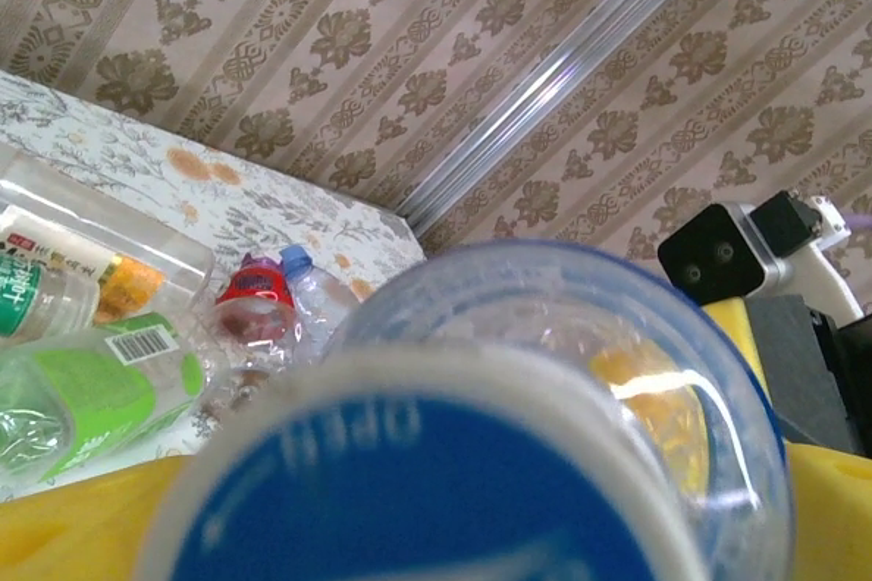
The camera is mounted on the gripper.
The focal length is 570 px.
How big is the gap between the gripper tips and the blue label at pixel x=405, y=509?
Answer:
Approximately 1.3 inches.
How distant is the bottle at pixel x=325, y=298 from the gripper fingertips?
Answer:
The gap is 16.8 inches.
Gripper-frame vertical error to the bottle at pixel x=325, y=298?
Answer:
It's 6.6 inches down in the gripper's frame.
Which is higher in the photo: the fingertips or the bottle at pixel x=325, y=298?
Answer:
The bottle at pixel x=325, y=298 is higher in the photo.
